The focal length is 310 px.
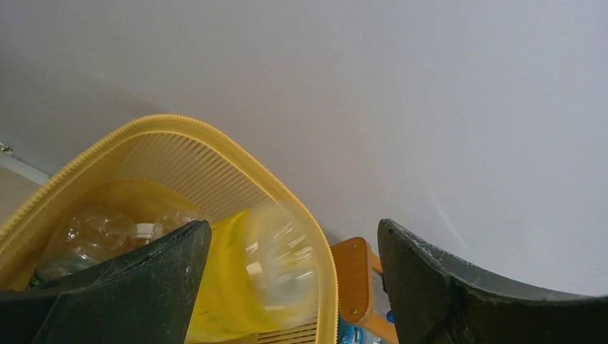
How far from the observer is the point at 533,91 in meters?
0.289

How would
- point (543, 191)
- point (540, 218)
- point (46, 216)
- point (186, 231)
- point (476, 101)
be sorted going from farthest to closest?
point (540, 218) > point (543, 191) > point (476, 101) > point (46, 216) > point (186, 231)

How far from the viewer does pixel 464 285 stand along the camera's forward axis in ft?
0.235

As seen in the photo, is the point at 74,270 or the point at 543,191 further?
the point at 543,191

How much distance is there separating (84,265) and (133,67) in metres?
0.189

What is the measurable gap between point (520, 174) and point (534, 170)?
1.4 cm

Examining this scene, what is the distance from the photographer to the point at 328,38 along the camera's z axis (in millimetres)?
270

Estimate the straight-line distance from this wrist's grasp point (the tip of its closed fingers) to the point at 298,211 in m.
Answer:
0.178

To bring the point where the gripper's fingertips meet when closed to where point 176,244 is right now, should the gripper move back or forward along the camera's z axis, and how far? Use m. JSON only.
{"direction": "back", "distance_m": 0.038}

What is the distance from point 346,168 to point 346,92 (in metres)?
0.097

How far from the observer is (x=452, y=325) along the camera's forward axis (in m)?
0.074

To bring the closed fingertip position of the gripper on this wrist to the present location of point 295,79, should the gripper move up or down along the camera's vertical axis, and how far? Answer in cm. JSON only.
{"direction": "up", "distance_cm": 11.6}

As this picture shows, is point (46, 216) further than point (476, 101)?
No

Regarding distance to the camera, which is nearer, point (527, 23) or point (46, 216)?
point (46, 216)

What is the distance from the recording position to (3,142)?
0.406 m

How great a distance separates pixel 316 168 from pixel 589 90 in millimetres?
277

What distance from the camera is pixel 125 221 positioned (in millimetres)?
303

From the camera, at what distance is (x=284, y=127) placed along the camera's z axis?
33.2 centimetres

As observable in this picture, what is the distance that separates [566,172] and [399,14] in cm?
27.2

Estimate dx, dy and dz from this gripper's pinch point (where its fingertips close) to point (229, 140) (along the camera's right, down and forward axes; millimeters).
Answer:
(-66, -56, 136)

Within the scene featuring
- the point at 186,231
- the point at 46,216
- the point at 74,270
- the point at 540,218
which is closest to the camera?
the point at 186,231

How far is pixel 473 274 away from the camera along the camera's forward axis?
0.265 ft

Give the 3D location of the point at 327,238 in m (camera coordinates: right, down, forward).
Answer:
(0.029, 0.095, 0.466)

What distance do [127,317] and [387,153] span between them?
0.307 m

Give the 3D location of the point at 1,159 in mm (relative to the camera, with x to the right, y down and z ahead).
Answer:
(-399, -21, 398)

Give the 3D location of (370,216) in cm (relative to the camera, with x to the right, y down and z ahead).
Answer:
(8.5, 5.6, 42.5)

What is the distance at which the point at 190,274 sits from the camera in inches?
4.82
